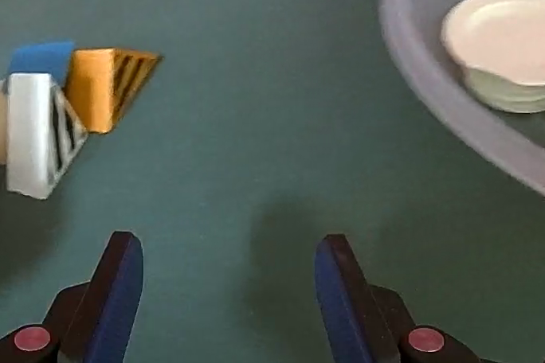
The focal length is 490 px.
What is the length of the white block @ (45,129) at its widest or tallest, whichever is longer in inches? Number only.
2.2
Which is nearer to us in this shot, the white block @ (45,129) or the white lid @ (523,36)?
white lid
